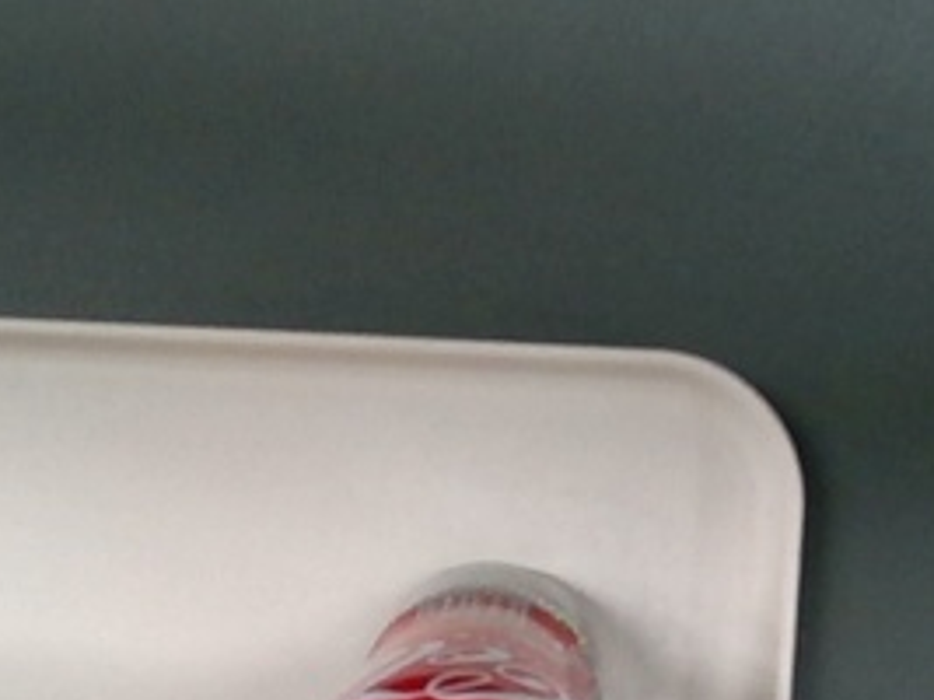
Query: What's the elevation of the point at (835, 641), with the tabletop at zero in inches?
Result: Its height is 0.0 in.
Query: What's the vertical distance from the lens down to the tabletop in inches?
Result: It's 13.1 in up.
